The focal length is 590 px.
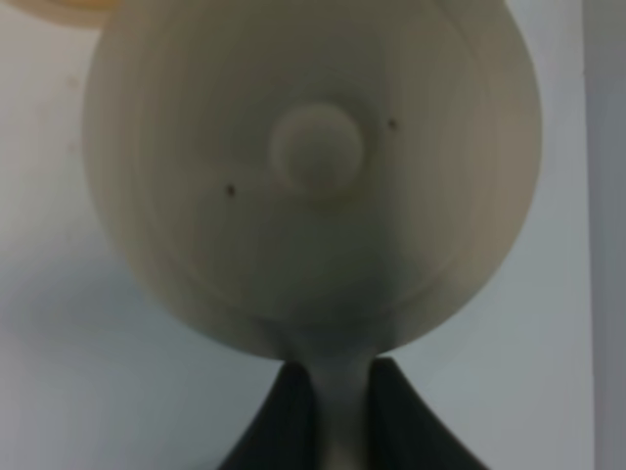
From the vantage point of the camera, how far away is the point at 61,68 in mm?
157

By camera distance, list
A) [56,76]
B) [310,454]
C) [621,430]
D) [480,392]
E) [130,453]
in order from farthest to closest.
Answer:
[621,430], [480,392], [130,453], [56,76], [310,454]

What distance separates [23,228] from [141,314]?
0.04 metres

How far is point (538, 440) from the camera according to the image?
0.35 m

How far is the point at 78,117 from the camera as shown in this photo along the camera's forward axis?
163 mm

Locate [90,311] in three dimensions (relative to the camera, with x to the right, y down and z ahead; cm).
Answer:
(-6.6, 2.2, 17.7)

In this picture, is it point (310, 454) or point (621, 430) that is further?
point (621, 430)

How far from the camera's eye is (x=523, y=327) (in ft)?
1.03

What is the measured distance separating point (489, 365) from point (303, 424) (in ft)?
0.77

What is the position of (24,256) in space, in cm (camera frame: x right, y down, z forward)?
(-7.8, 0.5, 16.3)

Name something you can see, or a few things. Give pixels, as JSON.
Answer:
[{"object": "brown teapot", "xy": [313, 176]}]

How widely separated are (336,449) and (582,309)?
287 mm

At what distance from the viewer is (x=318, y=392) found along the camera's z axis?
0.11m

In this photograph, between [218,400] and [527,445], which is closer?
[218,400]

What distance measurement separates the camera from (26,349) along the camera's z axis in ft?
0.55

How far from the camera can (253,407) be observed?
223 millimetres

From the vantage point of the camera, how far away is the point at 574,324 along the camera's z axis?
13.65 inches

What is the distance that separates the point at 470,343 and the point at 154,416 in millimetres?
159
